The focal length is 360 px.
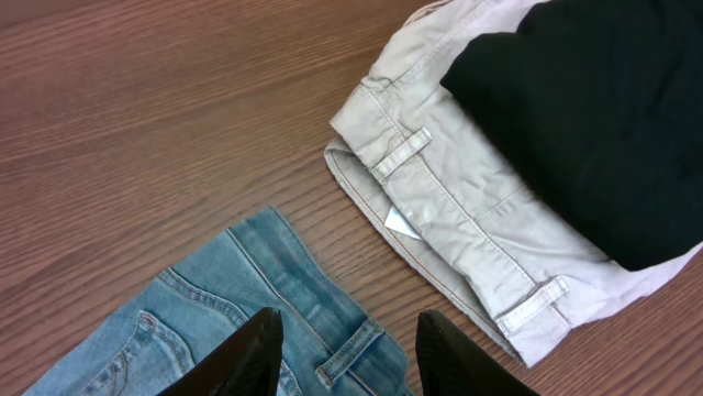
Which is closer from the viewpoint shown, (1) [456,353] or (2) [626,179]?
(1) [456,353]

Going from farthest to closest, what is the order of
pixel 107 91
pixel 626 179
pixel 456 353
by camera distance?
pixel 107 91
pixel 626 179
pixel 456 353

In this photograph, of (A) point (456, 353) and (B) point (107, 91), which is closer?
(A) point (456, 353)

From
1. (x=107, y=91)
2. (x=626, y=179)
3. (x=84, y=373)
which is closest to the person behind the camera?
(x=626, y=179)

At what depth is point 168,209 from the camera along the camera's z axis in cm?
29.4

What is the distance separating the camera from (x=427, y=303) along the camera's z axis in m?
0.286

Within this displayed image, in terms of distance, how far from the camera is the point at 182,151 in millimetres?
315

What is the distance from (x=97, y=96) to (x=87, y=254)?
0.151 meters

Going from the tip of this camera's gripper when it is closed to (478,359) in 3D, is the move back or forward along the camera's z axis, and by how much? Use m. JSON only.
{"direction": "back", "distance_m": 0.030}

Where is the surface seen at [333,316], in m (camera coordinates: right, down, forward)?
(-0.011, 0.092, 0.273)

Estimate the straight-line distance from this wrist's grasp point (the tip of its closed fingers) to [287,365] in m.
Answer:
0.188

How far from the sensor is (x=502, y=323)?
23.7 centimetres

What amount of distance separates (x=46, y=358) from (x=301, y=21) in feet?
1.213

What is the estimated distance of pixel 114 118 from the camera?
1.054 feet

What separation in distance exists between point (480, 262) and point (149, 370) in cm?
24.5

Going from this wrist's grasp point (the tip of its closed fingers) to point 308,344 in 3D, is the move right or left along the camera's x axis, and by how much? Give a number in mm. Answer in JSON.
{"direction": "left", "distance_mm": 30}

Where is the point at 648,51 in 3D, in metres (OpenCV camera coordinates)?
(0.215, -0.104, 0.253)

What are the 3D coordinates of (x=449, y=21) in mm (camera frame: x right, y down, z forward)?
(83, -144, 291)

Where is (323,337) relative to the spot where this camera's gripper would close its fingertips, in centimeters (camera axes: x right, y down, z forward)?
(-1.8, 7.1, 17.2)

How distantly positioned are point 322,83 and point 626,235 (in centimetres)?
27.9

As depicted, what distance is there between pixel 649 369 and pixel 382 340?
0.217 meters

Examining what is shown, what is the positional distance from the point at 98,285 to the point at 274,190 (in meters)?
0.151

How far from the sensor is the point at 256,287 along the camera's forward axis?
278 millimetres

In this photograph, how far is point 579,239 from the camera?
240mm

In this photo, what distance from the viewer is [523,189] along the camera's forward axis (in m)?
0.253

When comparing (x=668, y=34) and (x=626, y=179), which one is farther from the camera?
(x=668, y=34)

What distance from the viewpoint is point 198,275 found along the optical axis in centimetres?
27.7
